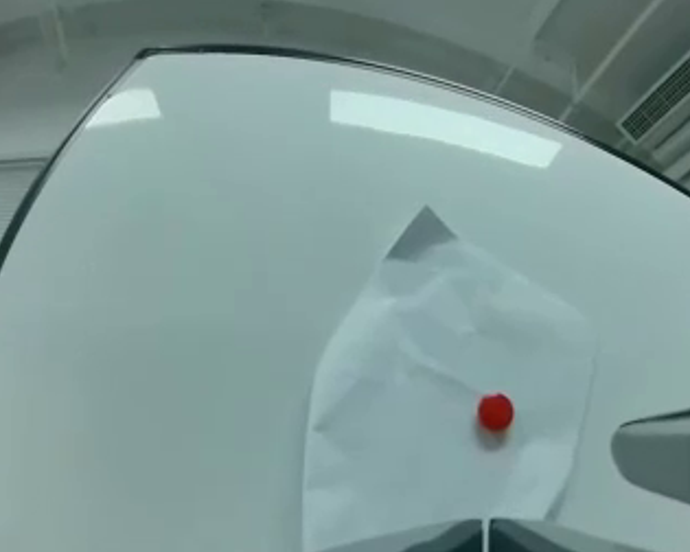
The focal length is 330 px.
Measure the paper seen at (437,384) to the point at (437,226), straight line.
0.136 metres.
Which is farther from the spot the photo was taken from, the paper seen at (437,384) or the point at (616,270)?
The point at (616,270).
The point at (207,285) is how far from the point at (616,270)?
0.393 metres.
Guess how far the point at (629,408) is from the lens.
0.205 metres.
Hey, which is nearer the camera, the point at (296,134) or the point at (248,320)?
The point at (248,320).
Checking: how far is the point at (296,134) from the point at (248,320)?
0.196 metres.
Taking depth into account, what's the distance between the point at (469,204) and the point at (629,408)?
0.254 metres.
